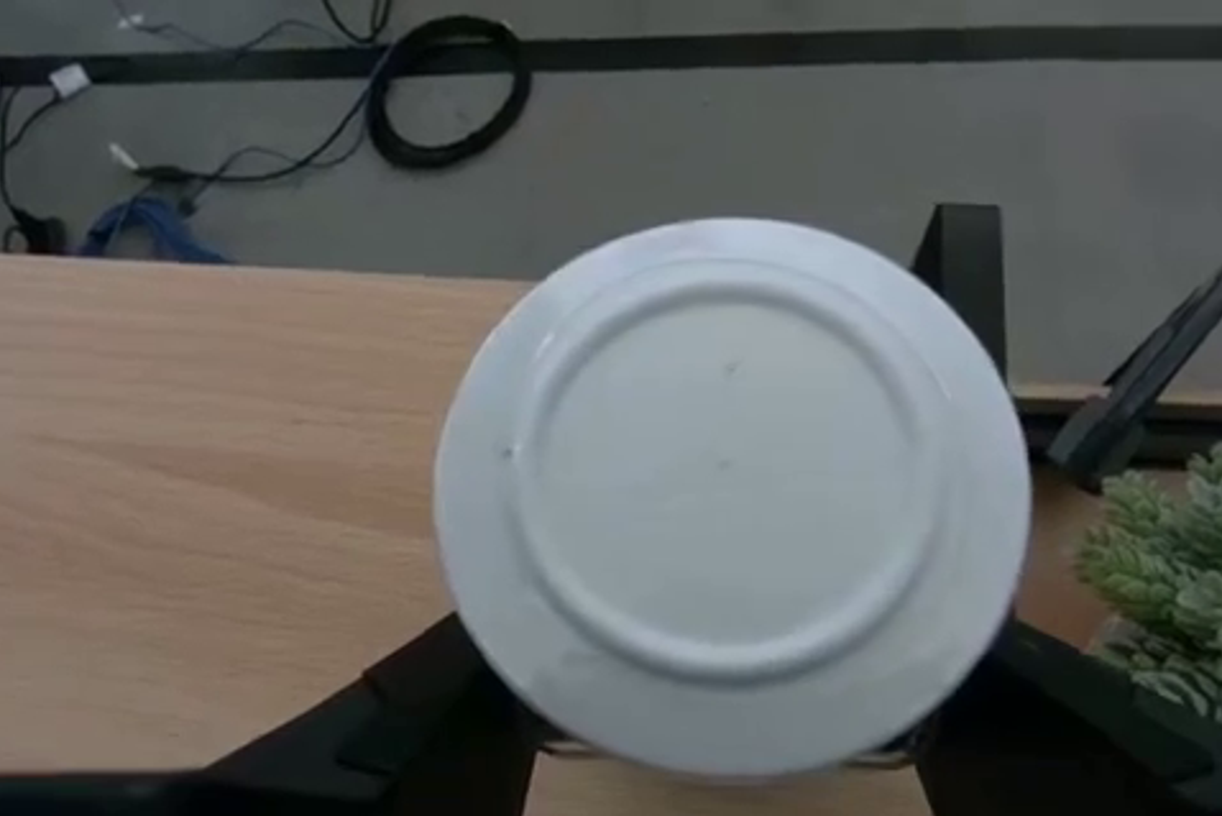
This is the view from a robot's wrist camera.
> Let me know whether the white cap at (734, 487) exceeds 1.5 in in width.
Yes
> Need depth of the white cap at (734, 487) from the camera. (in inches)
2.6
